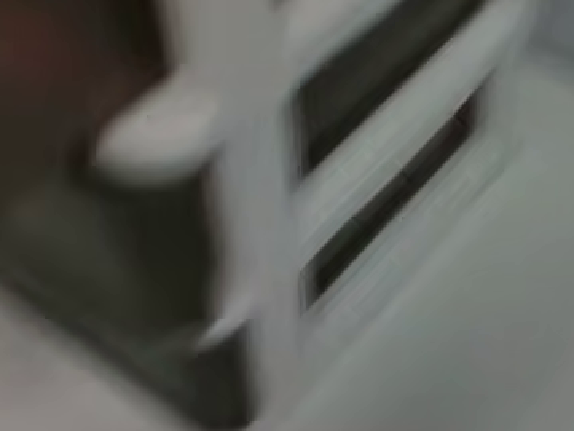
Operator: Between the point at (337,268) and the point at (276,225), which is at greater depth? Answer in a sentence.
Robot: Checking the point at (337,268) against the point at (276,225), the farther from the camera turns out to be the point at (337,268).
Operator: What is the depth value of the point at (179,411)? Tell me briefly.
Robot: The point at (179,411) sits 394 mm from the camera.
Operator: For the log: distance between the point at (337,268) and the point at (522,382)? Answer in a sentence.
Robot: From the point at (337,268) to the point at (522,382) it is 91 mm.
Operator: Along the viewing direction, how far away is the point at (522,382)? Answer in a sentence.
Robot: Measured from the camera, the point at (522,382) is 412 mm away.
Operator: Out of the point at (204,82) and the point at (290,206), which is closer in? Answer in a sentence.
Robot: Checking the point at (204,82) against the point at (290,206), the one with less depth is the point at (204,82).
